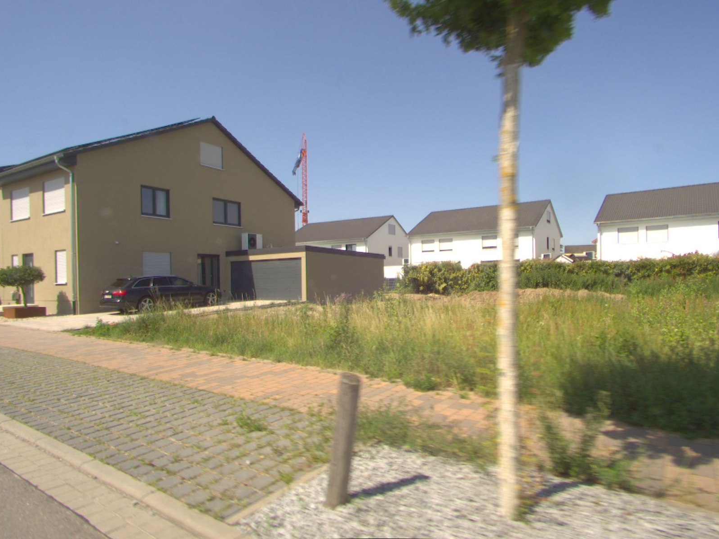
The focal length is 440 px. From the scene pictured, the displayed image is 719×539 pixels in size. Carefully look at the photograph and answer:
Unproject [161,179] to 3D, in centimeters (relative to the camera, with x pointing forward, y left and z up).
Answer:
(2108, 922, 401)

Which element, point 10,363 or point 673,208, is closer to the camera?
point 10,363

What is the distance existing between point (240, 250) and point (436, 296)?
14.2 meters

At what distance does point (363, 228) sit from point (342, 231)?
3.16m

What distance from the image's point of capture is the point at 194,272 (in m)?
22.4

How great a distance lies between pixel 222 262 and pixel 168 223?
3529 mm

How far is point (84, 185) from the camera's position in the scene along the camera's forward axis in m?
18.3

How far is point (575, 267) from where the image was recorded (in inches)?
1130

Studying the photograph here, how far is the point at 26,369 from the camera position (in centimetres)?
767

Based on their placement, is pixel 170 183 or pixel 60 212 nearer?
pixel 60 212

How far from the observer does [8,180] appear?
2063cm

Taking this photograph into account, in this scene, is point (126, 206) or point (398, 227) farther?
point (398, 227)

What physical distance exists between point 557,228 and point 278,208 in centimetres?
3724

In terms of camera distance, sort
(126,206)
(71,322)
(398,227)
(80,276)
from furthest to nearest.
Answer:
(398,227) > (126,206) > (80,276) > (71,322)

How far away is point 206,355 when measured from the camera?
8.42m

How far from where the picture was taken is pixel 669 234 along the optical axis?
116 ft

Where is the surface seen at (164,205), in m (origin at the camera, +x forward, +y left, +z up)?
(21.68, 9.32, 2.96)

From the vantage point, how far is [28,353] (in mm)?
9178

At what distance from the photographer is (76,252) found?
18137 millimetres

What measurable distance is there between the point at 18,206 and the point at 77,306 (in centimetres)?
697

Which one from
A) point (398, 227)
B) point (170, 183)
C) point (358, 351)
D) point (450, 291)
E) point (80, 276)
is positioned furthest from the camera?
point (398, 227)

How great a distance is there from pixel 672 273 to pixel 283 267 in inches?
885

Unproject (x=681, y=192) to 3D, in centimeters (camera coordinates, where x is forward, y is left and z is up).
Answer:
(3896, -2925, 669)
